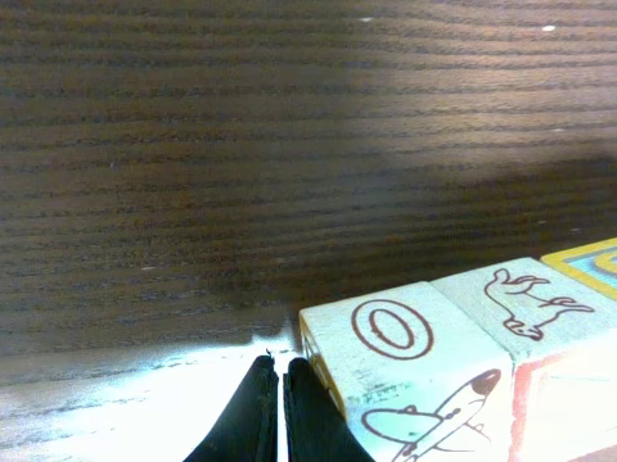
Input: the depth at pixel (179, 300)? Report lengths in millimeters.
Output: 96 mm.
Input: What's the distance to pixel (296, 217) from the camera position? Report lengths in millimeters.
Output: 100 mm.
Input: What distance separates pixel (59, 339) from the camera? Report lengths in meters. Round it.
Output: 0.09 m.
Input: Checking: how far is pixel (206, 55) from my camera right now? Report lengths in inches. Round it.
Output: 3 in.
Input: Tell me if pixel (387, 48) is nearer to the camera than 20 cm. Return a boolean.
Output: True
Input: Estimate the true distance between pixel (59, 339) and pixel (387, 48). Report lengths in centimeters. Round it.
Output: 10 cm.
